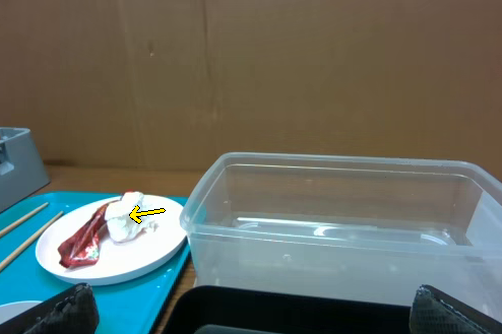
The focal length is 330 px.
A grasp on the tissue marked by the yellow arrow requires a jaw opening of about 5.8 centimeters.
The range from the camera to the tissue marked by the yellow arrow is 42.4 centimeters.
